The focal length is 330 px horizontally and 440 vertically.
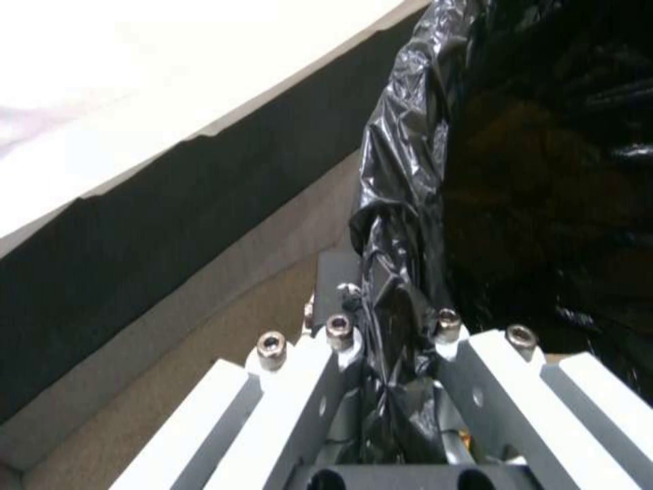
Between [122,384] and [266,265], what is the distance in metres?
0.246

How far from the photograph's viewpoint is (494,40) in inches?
5.01

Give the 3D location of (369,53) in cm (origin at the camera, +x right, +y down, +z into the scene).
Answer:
(4.8, -16.4, 37.4)

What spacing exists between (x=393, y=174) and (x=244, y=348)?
458mm

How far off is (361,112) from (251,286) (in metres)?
0.282

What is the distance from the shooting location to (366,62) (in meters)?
0.379

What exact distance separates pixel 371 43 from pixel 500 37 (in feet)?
0.868

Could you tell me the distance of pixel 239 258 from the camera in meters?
0.524

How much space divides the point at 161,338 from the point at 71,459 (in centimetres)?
15.5

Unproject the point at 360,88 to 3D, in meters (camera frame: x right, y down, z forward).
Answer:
(0.040, -0.143, 0.399)

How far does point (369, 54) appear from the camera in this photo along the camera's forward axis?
14.78 inches

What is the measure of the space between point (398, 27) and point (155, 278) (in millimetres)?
363

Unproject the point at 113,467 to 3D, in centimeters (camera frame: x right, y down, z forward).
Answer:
(-28.1, 21.6, 44.3)

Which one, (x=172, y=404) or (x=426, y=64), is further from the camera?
(x=172, y=404)

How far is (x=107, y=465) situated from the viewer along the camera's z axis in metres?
0.444

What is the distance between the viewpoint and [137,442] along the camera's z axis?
45.8 centimetres

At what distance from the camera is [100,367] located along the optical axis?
448mm

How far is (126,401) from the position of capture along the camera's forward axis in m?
0.482

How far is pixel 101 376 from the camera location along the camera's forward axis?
17.95 inches
